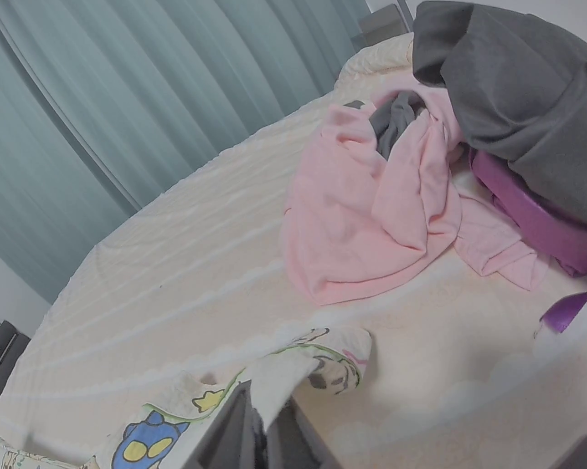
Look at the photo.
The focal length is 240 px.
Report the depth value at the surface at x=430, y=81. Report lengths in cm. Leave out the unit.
15.9
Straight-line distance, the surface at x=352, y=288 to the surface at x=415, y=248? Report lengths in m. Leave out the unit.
0.049
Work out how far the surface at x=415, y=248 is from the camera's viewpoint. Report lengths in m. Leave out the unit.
0.148
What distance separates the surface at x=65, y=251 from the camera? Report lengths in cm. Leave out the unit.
123.1
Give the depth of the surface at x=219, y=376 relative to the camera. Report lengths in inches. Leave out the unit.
5.8
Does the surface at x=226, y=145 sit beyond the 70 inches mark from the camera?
Nope.
